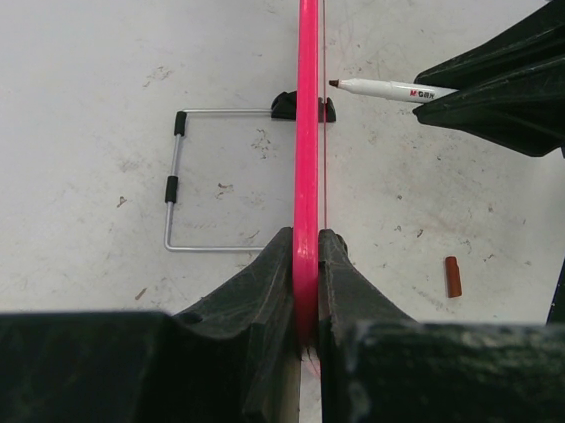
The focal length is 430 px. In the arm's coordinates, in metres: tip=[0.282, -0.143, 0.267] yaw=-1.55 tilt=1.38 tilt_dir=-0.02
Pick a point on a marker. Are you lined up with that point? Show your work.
Marker: at (404, 92)
Spot straight below the gripper: (256, 345)
Error right in the image ≈ 0.053 m
Error up in the image ≈ 0.096 m
Image right, in the arm's axes = (cos(yaw), sin(yaw)) = (cos(-1.55), sin(-1.55)) = (0.021, -1.000)
Image up, in the arm's axes = (-sin(yaw), cos(yaw)) = (1.000, 0.021)
Move = error right * image right + error up * image up = 0.053 * (0.021, -1.000) + 0.096 * (1.000, 0.021) = (0.097, -0.051) m
New position = tip + move = (0.282, -0.143) + (0.097, -0.051) = (0.379, -0.194) m
Distance to move = sqrt(0.097^2 + (-0.051)^2) = 0.110 m
Lined up (within 0.02 m)? 0.110 >= 0.02, so no
